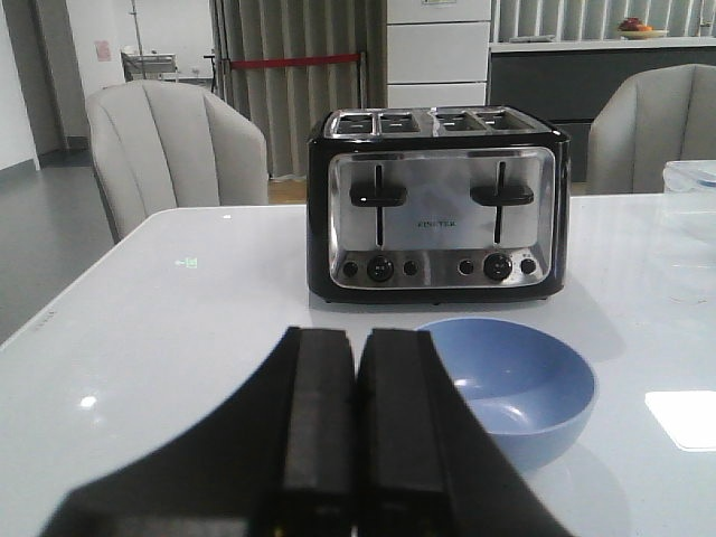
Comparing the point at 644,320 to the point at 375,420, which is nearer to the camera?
the point at 375,420

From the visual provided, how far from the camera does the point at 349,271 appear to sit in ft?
1.803

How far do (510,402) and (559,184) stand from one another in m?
0.221

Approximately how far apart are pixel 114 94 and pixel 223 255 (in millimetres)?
869

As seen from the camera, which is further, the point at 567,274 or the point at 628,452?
the point at 567,274

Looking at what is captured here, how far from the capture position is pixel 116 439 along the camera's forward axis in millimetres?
397

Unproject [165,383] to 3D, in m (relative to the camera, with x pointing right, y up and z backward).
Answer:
(-0.162, -0.116, -0.460)

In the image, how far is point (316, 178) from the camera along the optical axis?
1.727 feet

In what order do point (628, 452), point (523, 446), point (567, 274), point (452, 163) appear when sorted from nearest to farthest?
point (523, 446), point (628, 452), point (452, 163), point (567, 274)

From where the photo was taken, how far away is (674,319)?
537 mm

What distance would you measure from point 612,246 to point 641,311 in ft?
0.610

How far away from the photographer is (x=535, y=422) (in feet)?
1.276

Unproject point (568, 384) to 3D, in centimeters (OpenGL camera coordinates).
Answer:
(14.4, -9.6, -37.8)

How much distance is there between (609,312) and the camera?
55.3 cm

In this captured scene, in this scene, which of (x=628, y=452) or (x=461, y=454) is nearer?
(x=461, y=454)

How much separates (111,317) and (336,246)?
0.817 feet

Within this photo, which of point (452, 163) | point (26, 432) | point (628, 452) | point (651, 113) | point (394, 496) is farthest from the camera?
point (651, 113)

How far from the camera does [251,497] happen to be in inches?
2.48

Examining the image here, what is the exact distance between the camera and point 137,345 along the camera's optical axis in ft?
1.708

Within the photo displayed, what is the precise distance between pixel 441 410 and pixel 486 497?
0.062ft

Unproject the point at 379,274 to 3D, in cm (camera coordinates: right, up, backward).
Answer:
(2.1, -3.1, -54.6)

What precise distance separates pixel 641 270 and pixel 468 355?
33.7 centimetres

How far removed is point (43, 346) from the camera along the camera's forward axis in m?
0.524
